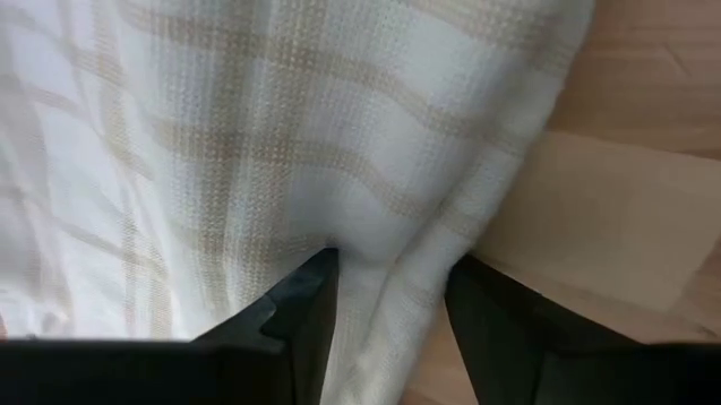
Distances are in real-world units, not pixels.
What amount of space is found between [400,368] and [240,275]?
0.058 m

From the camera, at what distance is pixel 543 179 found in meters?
0.087

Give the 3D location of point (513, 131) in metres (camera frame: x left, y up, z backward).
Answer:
(-0.034, 0.016, -0.083)

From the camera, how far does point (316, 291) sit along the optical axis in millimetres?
73

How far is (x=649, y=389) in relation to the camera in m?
0.041

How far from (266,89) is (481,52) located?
5.0 cm

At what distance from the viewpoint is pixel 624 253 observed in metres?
0.087

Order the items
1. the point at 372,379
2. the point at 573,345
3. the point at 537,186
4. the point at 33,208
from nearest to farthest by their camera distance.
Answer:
the point at 573,345, the point at 537,186, the point at 372,379, the point at 33,208

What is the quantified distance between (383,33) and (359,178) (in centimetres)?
3.5

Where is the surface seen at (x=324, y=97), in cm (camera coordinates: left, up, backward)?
(0.9, 2.6, -9.1)

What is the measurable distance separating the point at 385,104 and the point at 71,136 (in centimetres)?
12.7

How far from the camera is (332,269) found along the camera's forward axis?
0.285 ft

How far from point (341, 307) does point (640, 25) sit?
0.097 metres

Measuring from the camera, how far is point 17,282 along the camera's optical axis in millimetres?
183

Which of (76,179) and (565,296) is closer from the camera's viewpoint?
(565,296)

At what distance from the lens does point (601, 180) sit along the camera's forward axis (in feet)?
0.269

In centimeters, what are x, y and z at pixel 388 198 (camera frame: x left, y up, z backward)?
(-0.7, 0.1, -9.2)

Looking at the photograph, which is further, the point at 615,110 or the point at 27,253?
the point at 27,253

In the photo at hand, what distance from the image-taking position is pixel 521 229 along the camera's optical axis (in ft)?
0.307

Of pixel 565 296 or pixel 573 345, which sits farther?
pixel 565 296

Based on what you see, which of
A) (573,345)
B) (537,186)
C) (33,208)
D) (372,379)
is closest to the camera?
(573,345)

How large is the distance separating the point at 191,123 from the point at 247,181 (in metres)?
0.019

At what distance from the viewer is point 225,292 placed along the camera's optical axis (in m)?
0.112
